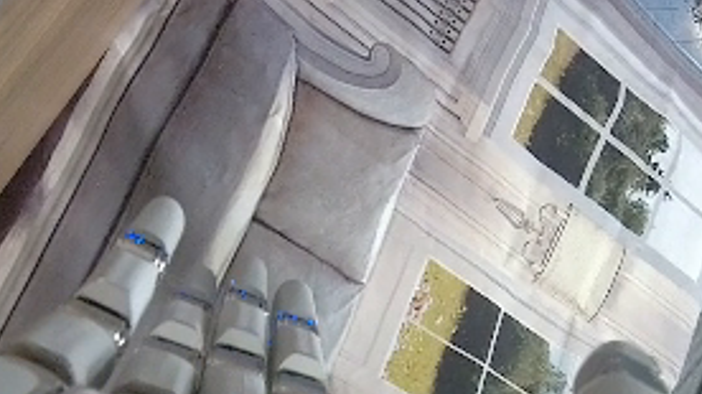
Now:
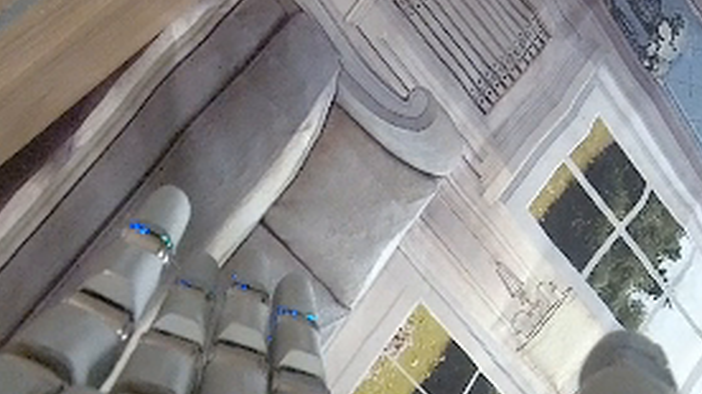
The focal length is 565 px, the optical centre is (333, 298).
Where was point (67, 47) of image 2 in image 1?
[17, 79]
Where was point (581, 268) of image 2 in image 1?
[576, 182]
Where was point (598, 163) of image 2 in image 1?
[570, 74]
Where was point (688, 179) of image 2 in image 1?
[657, 68]
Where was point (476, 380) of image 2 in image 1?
[502, 321]
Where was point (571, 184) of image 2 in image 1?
[548, 102]
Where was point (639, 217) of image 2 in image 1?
[621, 117]
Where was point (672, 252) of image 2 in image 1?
[660, 144]
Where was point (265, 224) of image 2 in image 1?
[259, 220]
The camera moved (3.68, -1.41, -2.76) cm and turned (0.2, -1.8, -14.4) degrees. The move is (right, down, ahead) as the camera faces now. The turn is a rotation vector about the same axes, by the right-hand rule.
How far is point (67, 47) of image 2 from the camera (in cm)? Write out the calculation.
Match in image 1: (17, 79)
Lens distortion: small, but non-square pixels can throw off triangulation
Depth by eye ≈ 45.4 cm
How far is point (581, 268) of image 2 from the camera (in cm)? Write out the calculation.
Match in image 1: (576, 182)
Lens distortion: small, but non-square pixels can throw off triangulation
Depth by eye ≈ 80.2 cm
